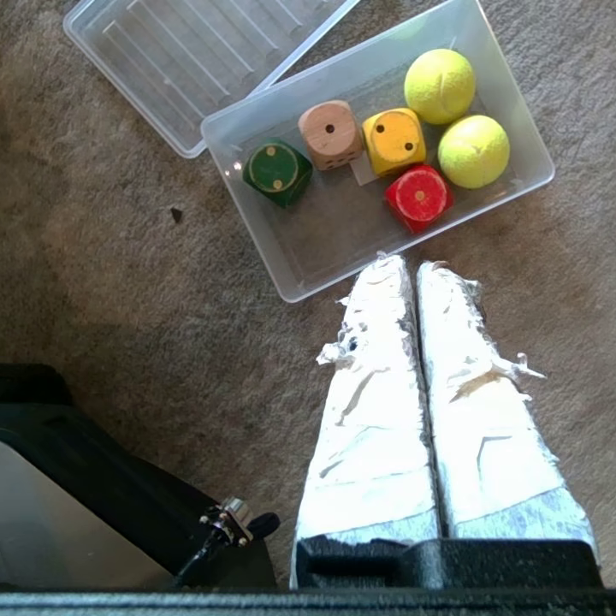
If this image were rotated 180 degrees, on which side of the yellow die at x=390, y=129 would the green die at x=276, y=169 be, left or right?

right

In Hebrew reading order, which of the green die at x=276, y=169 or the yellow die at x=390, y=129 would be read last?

the green die

